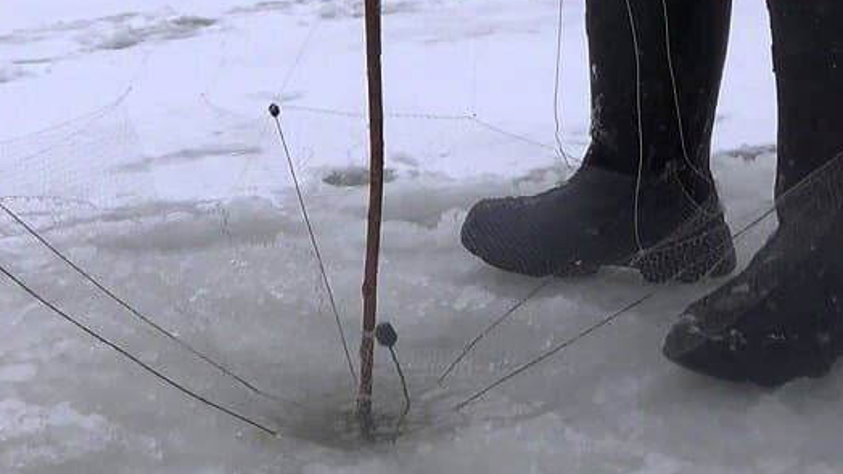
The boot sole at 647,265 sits 195.7 centimeters from the camera.
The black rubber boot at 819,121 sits 176.2 centimeters from the camera.
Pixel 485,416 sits 171.4 centimeters from the camera.
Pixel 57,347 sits 185.8 centimeters from the camera.
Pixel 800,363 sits 173.0 centimeters from the camera.
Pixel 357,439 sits 168.3 centimeters from the camera.
